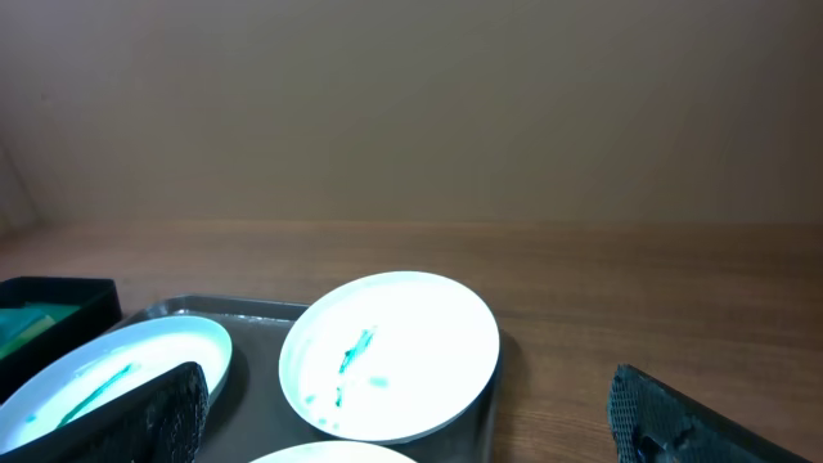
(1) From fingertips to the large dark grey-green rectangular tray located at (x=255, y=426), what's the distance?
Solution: About 28.0 centimeters straight-line.
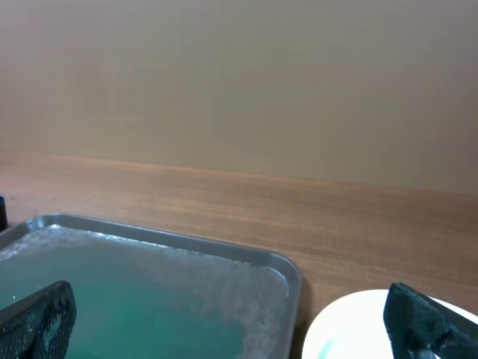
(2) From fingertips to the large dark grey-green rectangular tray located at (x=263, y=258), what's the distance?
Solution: About 30.7 centimeters straight-line.
